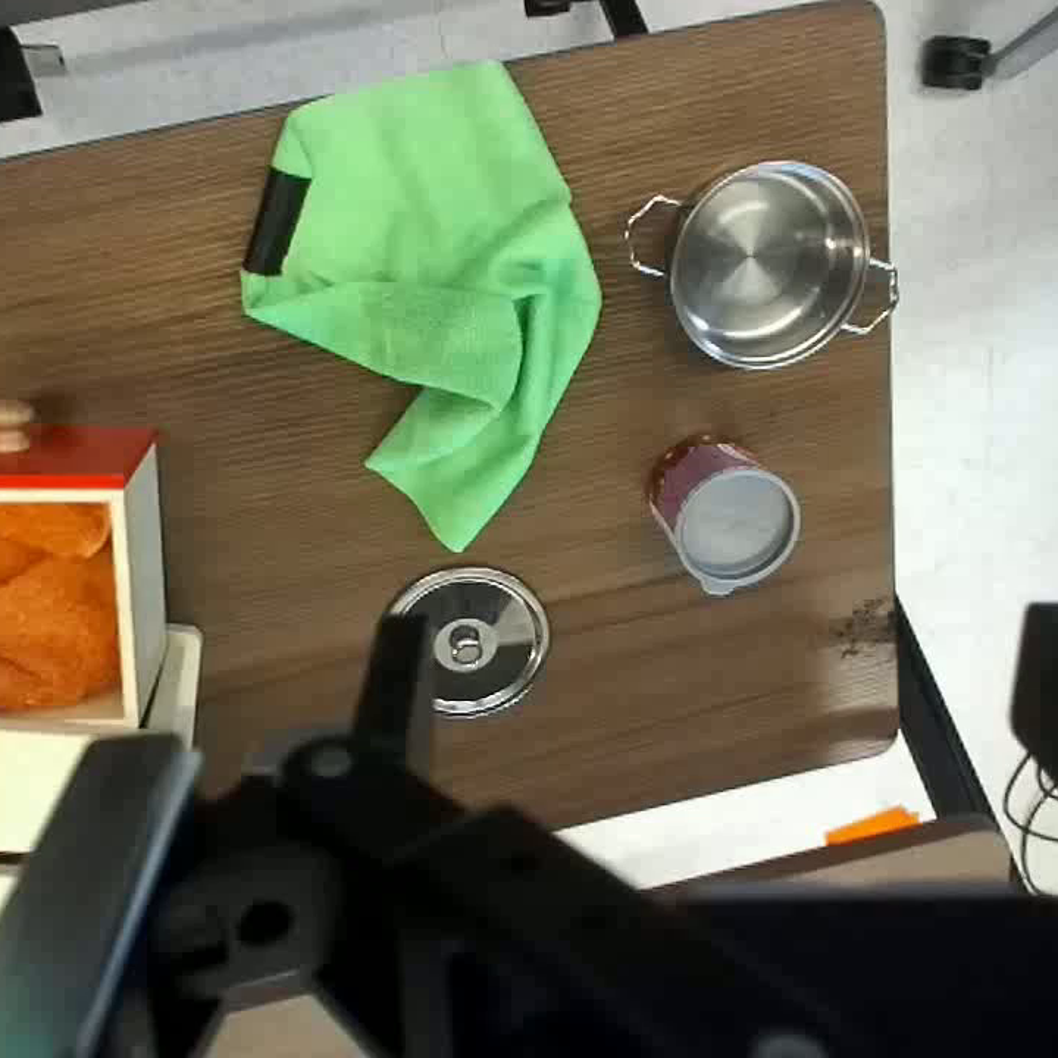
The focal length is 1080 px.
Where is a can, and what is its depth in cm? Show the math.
Position in the image: (729, 507)
Endpoints: (680, 442), (769, 575)
Size in the image = sqrt((769 - 680)^2 + (575 - 442)^2) = 160 px
True size ≈ 8.6 cm
Depth = focal length * true size / size in the image = 1080 * 8.6 / 160 = 58.0 cm
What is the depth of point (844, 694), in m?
0.67
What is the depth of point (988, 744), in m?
1.57
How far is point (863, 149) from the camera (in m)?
0.53
